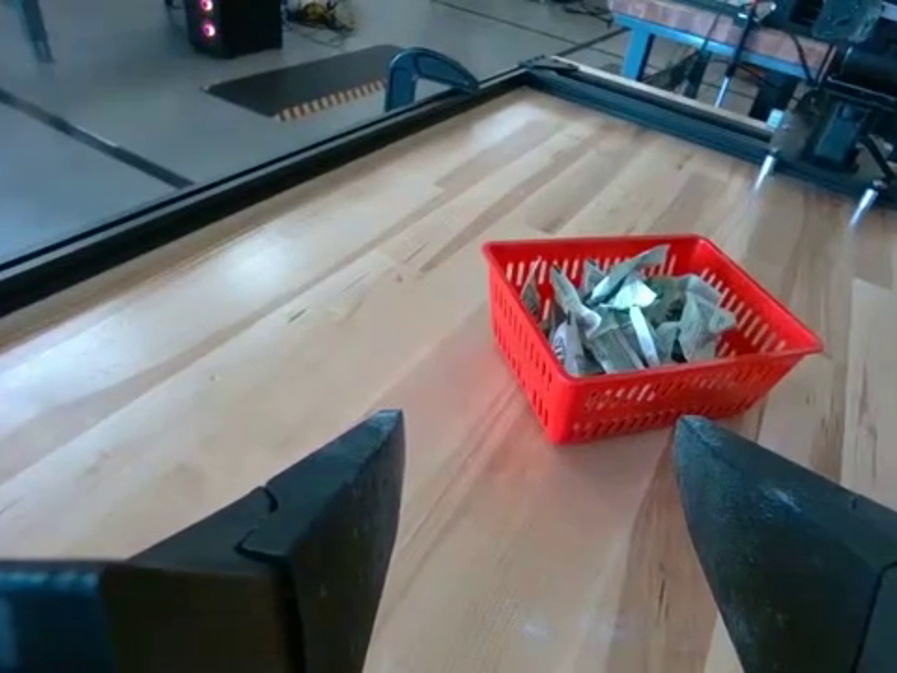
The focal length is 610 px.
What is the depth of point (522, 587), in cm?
23.8
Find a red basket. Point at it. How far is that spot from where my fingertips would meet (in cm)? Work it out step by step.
Where the fingertips would meet: at (549, 448), depth ≈ 11.0 cm
Red basket: at (591, 408), depth ≈ 28.1 cm
Forward = object depth − fingertip depth = 28.1 − 11.0 = 17.1 cm
Right of the fingertips ≈ 3.5 cm
Down from the fingertips ≈ 1.2 cm
Distance = √(forward² + right² + down²) = √(17.1² + 3.5² + 1.2²) = 17.5 cm
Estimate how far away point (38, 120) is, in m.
2.19
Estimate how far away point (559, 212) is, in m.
0.50
